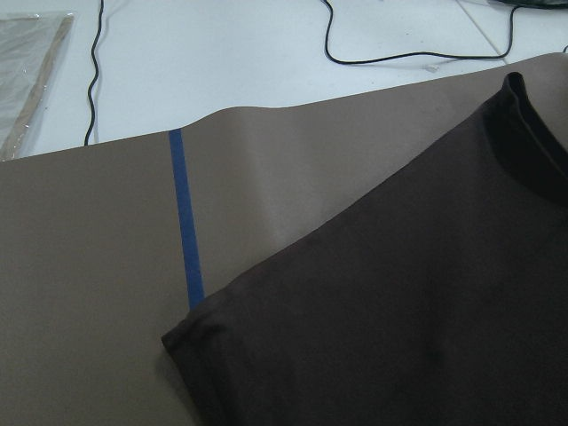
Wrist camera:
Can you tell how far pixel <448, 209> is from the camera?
294 millimeters
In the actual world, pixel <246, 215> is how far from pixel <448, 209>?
144 millimeters
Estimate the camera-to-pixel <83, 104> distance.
506 millimeters
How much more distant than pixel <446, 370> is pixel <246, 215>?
58 millimeters
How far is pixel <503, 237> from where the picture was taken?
282 millimeters
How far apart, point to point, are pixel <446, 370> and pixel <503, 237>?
104 millimeters
